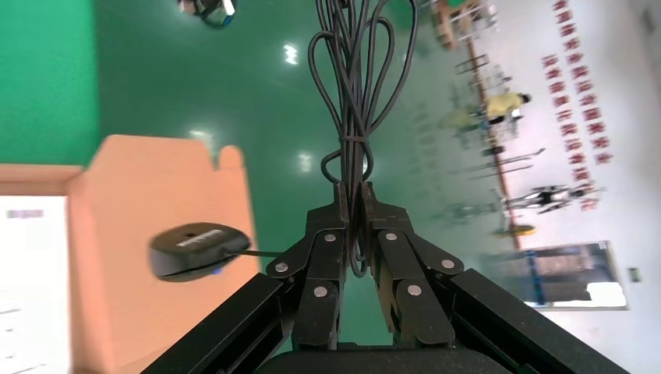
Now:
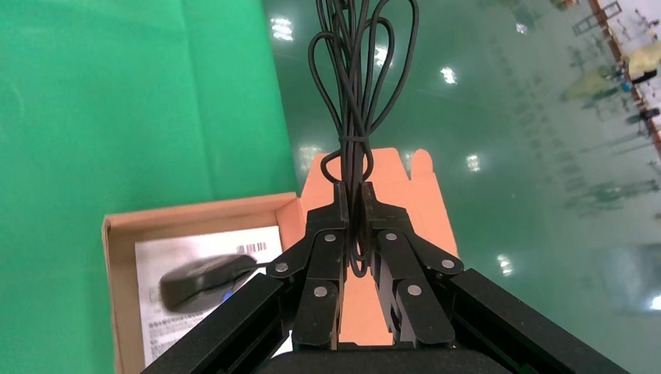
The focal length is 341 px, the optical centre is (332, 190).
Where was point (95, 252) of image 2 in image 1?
out of view
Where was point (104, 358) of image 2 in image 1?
out of view
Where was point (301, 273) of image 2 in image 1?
on the gripper
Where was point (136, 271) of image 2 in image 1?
out of view
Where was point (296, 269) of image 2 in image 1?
on the gripper
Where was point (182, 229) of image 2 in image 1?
out of view
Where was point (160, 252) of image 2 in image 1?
out of view
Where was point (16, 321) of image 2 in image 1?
out of view
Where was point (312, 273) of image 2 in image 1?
on the gripper
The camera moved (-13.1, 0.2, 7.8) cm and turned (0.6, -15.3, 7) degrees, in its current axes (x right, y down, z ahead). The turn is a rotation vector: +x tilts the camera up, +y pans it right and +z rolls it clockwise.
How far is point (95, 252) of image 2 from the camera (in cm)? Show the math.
Match in image 1: out of view, so can't triangulate
Depth ~ 29.3 cm
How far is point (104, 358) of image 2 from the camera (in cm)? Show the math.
Match in image 1: out of view, so can't triangulate
Depth ~ 27.5 cm
